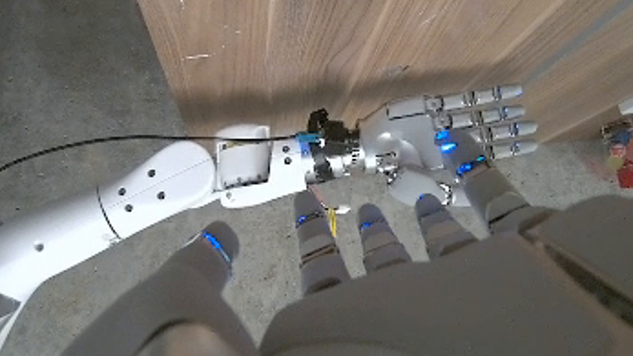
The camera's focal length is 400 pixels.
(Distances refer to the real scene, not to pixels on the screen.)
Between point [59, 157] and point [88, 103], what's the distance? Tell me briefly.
Approximately 126 millimeters.

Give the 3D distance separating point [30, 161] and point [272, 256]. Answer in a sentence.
I get 550 millimeters.

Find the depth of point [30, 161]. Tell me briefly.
Somewhere near 842 millimeters.

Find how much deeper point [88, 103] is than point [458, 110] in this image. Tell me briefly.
Around 372 millimeters deeper.

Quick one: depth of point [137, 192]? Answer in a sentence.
It's 458 millimeters away.

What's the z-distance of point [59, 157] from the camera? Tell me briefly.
Somewhere near 854 millimeters.

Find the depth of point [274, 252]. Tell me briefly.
893 millimeters, roughly.

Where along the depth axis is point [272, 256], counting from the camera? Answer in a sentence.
Point [272, 256] sits about 890 millimeters away.

